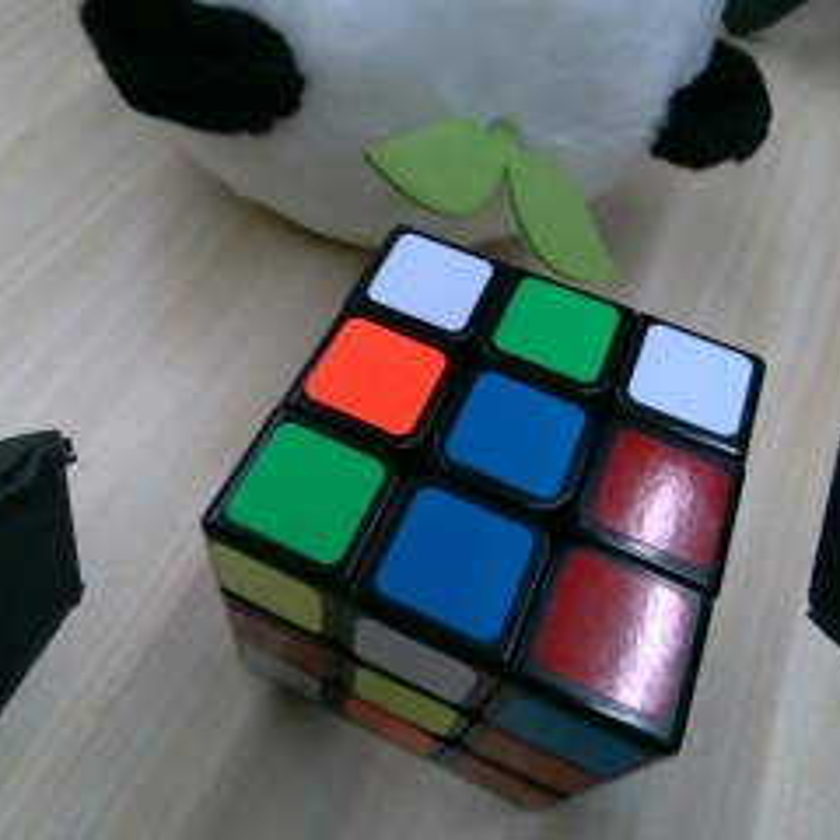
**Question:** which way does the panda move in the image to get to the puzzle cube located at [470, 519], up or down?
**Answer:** down

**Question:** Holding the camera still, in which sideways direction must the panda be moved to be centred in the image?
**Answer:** right

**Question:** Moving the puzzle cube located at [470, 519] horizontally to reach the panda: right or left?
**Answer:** left

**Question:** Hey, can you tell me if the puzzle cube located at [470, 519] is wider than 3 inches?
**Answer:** nope

